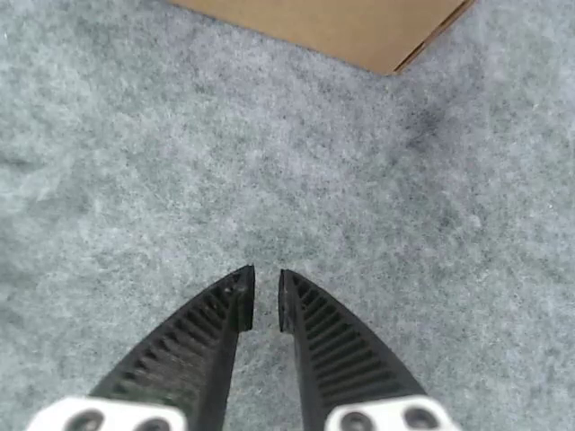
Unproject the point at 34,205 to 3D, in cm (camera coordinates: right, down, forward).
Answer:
(-11.2, -0.3, 18.5)

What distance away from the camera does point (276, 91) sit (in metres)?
0.210

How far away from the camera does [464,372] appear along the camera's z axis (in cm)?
21.8

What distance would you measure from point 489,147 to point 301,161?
4.27 inches

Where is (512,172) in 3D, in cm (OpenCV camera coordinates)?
(13.0, -2.1, 23.1)

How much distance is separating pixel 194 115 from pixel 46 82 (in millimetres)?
70

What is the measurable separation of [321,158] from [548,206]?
0.136 meters

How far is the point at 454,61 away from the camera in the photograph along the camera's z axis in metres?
0.230

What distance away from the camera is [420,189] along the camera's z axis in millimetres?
221

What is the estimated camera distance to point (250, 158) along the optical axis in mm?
206

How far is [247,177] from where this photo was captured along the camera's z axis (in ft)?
0.672

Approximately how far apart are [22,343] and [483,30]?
0.939 feet

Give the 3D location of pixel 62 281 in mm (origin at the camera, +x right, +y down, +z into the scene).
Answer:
(-100, 32, 185)

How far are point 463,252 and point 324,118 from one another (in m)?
0.105

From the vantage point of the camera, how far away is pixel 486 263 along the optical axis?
22.5 cm

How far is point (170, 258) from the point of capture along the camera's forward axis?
19.5 cm

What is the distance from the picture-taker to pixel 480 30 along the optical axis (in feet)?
0.768

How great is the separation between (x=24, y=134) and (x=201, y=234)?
91mm
